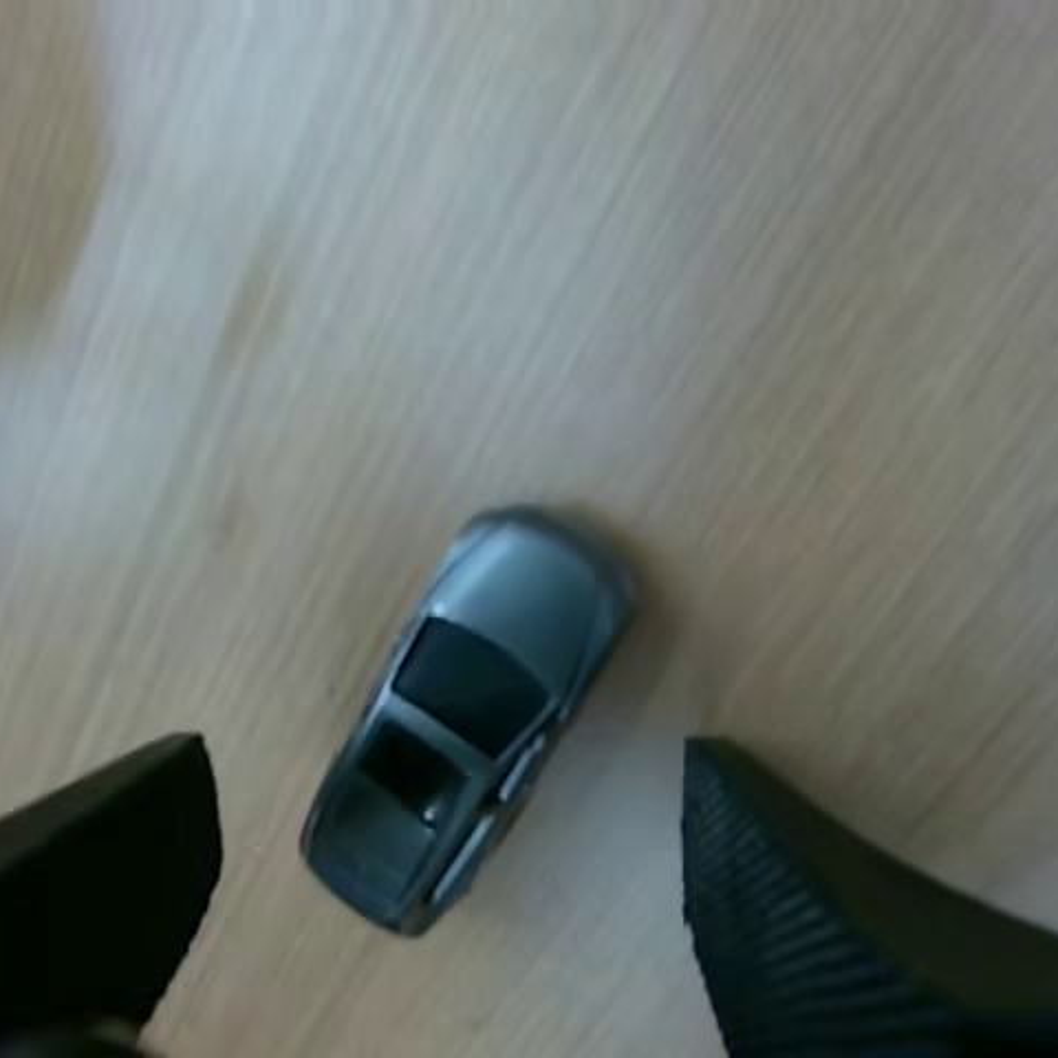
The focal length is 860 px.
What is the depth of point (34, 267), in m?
0.150
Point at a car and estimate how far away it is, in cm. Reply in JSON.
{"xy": [514, 627], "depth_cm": 10.6}
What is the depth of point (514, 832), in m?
0.130
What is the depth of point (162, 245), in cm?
13.9
